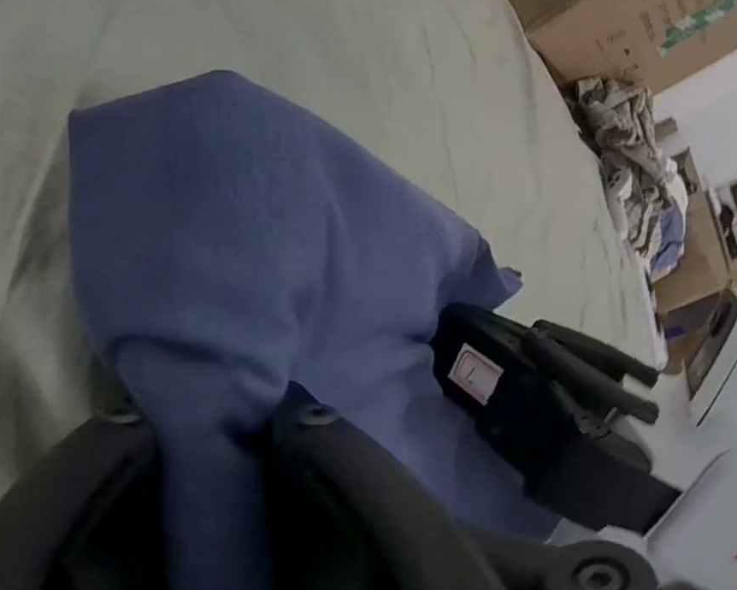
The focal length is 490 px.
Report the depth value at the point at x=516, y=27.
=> 68.1 centimeters
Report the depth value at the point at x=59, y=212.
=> 11.6 centimeters
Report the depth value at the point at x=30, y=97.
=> 11.1 centimeters
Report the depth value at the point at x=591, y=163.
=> 78.9 centimeters
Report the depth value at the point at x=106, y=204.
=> 10.5 centimeters
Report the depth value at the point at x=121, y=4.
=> 14.1 centimeters
